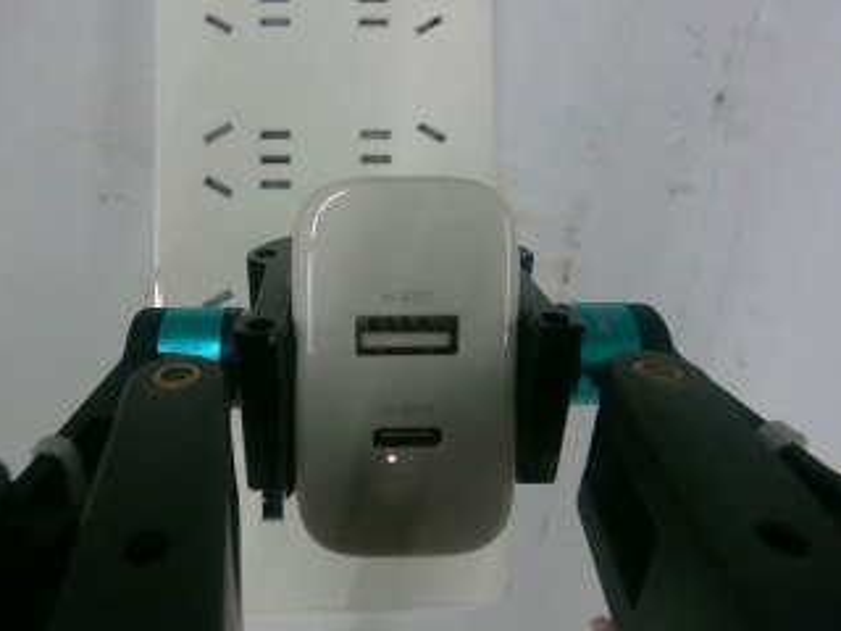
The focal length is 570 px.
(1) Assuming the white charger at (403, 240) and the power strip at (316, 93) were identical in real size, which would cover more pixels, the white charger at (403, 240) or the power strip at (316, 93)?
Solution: the white charger
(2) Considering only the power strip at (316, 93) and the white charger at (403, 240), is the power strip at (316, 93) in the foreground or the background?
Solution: the background
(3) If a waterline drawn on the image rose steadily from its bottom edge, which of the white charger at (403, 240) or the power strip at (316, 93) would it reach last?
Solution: the power strip
